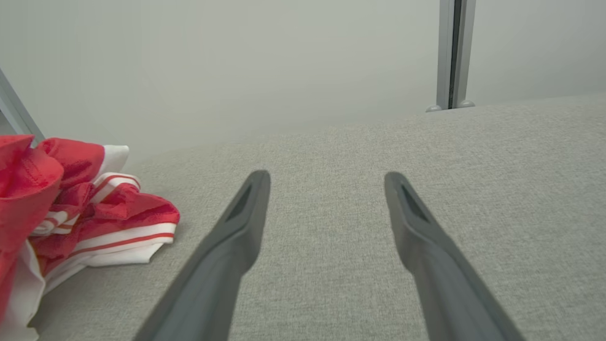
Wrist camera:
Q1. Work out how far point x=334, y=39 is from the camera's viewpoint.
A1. 0.616 m.

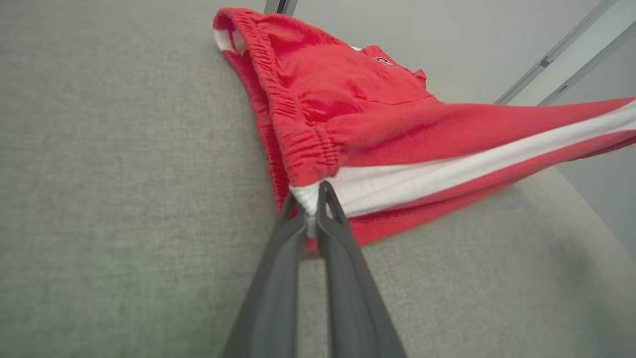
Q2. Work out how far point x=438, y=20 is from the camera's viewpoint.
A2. 0.652 m.

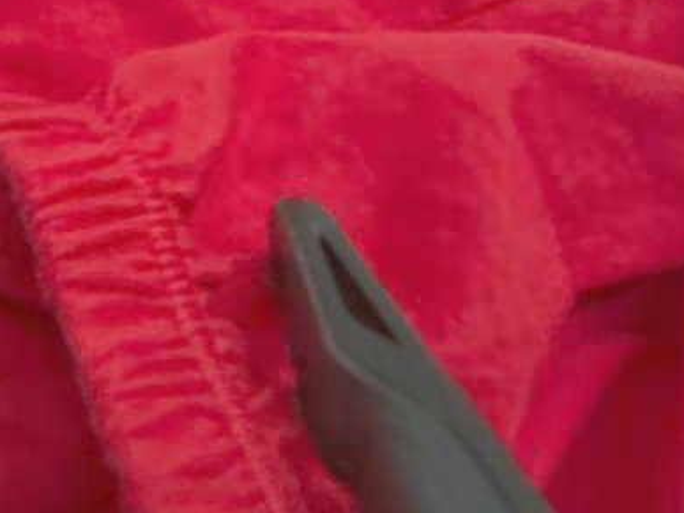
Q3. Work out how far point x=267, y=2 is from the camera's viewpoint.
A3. 0.135 m.

